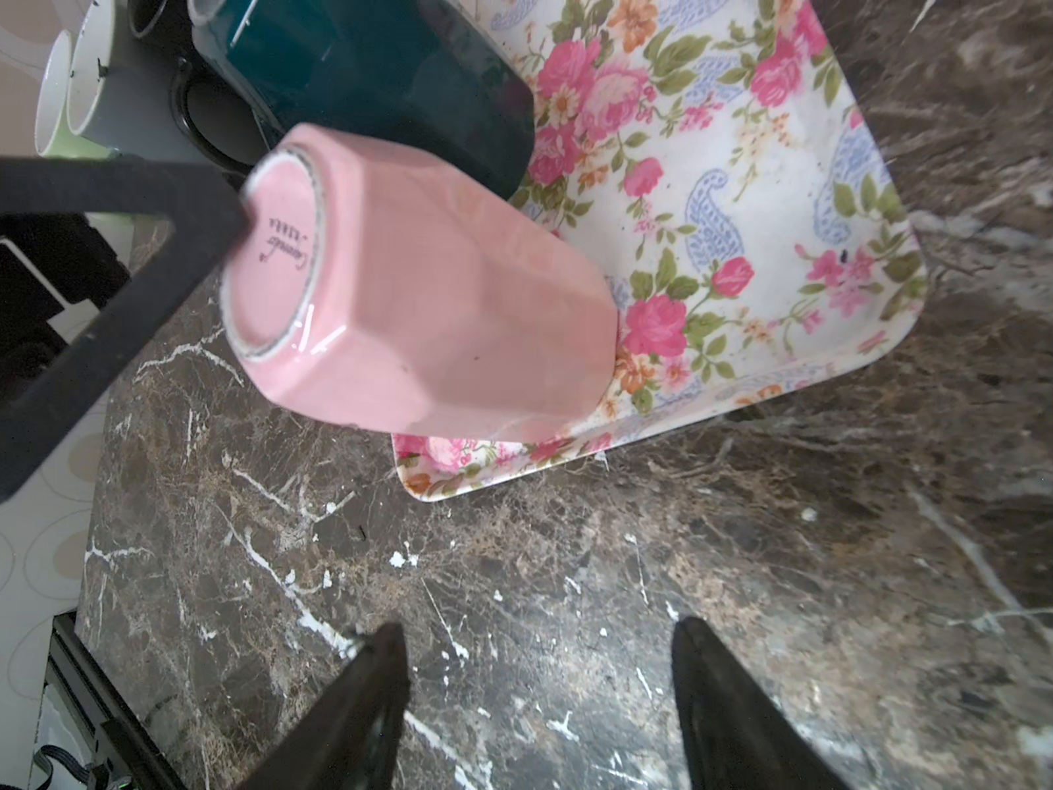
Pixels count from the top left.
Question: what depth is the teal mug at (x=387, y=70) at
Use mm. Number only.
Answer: 151

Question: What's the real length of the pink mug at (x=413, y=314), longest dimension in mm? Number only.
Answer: 122

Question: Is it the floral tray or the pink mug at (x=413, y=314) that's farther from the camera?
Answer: floral tray

